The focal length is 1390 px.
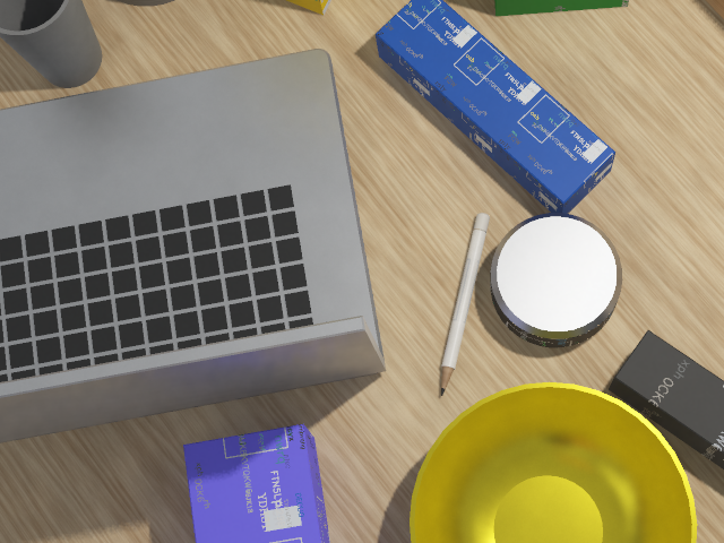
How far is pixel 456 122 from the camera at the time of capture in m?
0.96

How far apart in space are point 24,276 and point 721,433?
1.549ft

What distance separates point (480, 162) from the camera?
960mm

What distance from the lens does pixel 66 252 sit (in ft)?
3.13

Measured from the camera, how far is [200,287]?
94.0cm

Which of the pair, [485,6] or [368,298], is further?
[485,6]

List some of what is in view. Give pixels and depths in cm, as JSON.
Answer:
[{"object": "box", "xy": [494, 103], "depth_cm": 92.8}, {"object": "can", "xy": [556, 279], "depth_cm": 89.8}, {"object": "pen", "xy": [464, 298], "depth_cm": 92.6}, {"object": "laptop", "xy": [121, 256], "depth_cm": 95.0}]

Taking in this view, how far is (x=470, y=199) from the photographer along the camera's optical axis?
95.4 cm

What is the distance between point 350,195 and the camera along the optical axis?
949 millimetres

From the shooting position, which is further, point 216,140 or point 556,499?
point 216,140

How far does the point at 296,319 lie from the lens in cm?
92.9

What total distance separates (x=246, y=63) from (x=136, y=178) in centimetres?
11.2

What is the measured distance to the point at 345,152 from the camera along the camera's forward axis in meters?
0.96

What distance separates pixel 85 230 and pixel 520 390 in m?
0.32

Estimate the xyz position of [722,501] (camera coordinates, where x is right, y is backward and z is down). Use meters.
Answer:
(0.230, -0.886, 0.147)

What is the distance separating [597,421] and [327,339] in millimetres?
238

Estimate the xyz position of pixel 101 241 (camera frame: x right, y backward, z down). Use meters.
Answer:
(-0.179, -0.954, -0.021)
